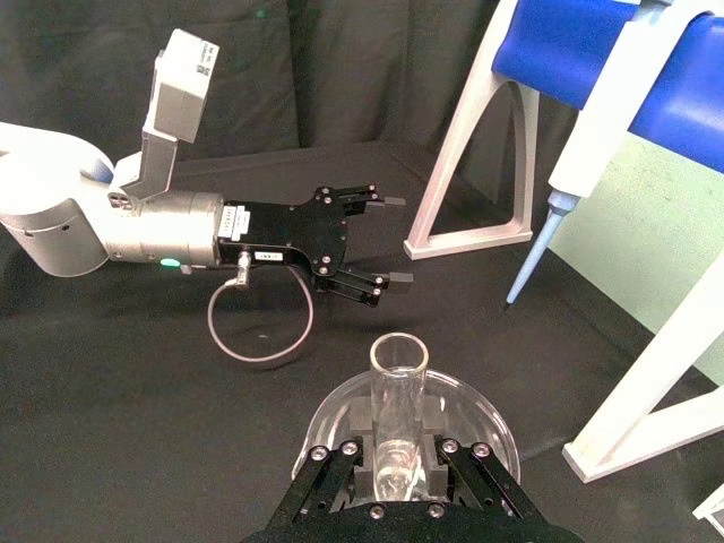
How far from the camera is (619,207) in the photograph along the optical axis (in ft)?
2.533

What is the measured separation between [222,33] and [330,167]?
0.786ft

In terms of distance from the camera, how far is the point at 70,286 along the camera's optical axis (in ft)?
1.493

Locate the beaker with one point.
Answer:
(341, 422)

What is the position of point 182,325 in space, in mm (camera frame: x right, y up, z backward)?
(-168, -50, -419)

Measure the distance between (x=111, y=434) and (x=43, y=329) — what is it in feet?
0.491

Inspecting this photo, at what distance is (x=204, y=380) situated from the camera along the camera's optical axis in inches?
14.53

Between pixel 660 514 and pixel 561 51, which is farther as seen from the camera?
pixel 561 51

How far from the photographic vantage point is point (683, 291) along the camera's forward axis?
696 mm

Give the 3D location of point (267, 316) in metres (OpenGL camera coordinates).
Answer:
(-0.090, -0.042, -0.430)

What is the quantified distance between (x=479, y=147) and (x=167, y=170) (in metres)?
0.661

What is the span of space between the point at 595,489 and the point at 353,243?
0.343 meters

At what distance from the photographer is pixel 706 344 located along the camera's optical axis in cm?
24.2

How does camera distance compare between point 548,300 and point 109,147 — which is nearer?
point 548,300

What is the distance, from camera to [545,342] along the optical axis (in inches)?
16.71

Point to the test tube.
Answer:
(399,380)

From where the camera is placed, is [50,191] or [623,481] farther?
[623,481]

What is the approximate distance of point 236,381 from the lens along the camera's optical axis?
0.370 m

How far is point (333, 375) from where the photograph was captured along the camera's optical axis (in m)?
0.380
